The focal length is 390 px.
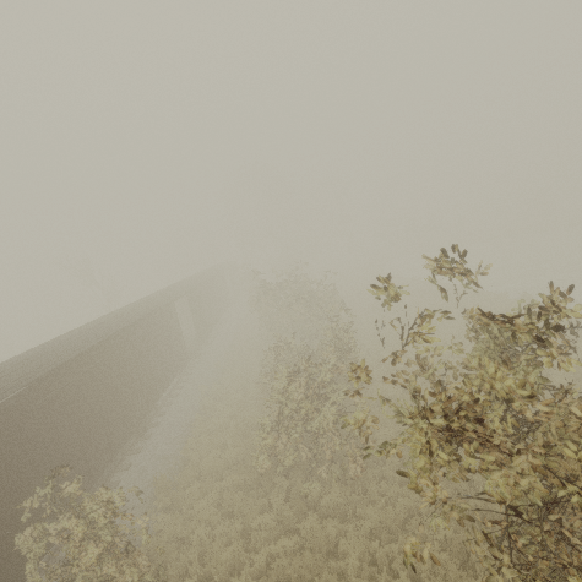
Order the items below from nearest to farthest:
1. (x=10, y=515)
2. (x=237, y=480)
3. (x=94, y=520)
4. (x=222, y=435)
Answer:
(x=94, y=520) → (x=10, y=515) → (x=237, y=480) → (x=222, y=435)

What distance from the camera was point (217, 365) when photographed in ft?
80.1

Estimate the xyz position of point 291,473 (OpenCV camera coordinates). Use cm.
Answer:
(0, 571, 1264)

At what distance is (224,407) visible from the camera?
62.4 ft

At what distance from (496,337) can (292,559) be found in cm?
724

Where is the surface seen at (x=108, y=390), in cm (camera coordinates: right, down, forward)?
(-617, 333, 1349)

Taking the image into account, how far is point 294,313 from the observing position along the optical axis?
888 inches

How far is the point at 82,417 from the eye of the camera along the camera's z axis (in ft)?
38.7

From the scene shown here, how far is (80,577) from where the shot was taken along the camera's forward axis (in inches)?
312

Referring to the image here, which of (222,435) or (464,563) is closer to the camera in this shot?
(464,563)

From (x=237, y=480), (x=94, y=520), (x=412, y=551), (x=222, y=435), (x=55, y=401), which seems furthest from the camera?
(x=222, y=435)

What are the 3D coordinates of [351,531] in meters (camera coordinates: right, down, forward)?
(1.45, 5.80, 9.80)

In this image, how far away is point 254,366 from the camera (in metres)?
24.2

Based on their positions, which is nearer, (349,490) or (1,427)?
(1,427)

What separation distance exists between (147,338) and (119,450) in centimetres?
525

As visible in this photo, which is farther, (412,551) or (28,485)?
(28,485)

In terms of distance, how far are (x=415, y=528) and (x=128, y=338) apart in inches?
464

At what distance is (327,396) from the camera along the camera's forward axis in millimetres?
12555
